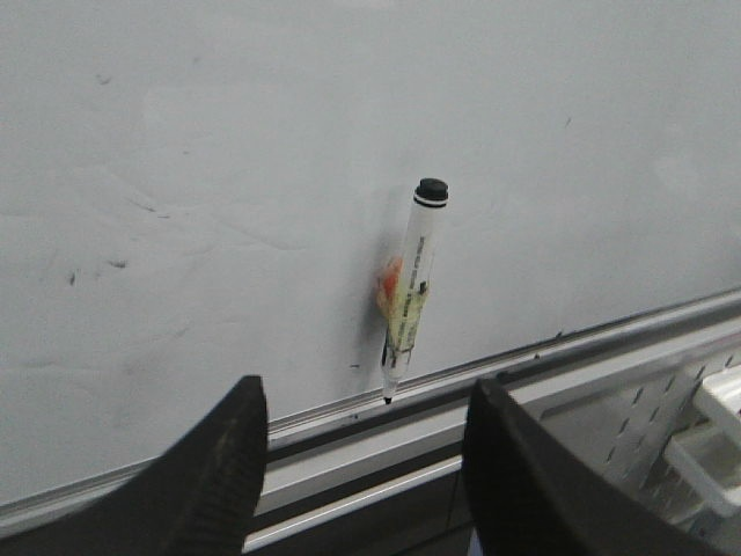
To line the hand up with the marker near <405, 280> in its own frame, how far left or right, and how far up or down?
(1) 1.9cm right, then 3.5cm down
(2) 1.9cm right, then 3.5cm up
1
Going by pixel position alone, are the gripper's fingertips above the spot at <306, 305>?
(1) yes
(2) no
2
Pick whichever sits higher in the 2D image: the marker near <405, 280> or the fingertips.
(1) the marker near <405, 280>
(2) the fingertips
1
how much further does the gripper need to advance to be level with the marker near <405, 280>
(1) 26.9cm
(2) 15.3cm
2
